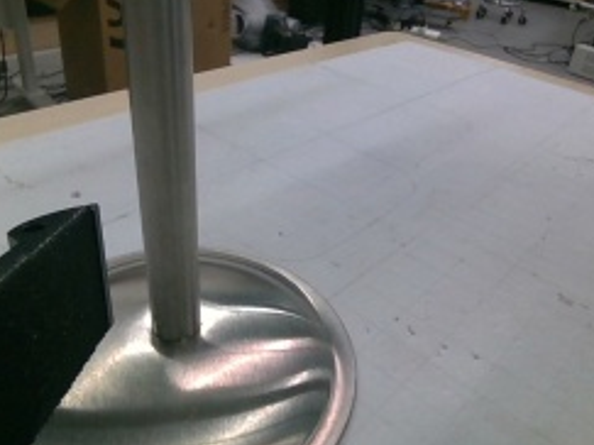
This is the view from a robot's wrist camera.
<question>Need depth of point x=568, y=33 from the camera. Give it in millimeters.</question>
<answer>3288 mm.</answer>
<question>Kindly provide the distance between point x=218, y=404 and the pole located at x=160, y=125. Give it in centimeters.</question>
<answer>10.4 cm.</answer>
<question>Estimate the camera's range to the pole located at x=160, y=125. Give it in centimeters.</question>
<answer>16.6 cm.</answer>
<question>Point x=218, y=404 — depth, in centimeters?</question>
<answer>20.0 cm.</answer>
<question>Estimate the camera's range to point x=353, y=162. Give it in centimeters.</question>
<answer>40.0 cm.</answer>
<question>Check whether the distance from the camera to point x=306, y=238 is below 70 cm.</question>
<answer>Yes.</answer>
